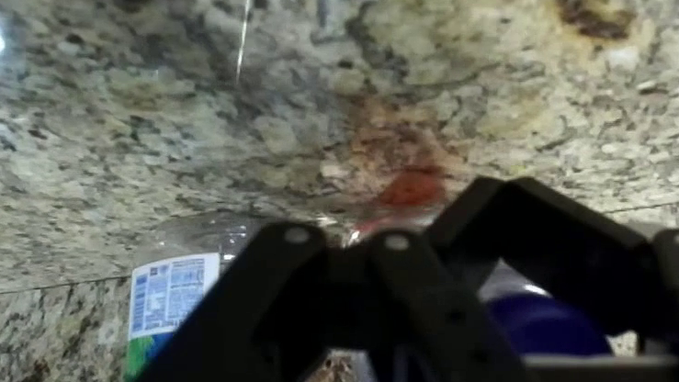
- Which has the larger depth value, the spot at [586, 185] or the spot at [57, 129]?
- the spot at [586, 185]
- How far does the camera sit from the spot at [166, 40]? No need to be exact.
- approximately 166 millimeters
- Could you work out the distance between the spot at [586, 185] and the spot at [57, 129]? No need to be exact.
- approximately 198 millimeters
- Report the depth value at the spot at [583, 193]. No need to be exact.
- approximately 279 millimeters
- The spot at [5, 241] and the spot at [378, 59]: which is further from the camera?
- the spot at [5, 241]
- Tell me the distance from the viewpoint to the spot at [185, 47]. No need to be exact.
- approximately 168 millimeters
